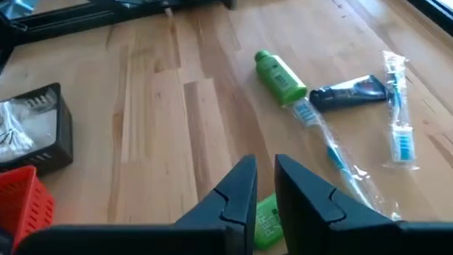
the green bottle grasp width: 0.039 m
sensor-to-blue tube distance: 0.339 m
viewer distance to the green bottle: 0.359 m
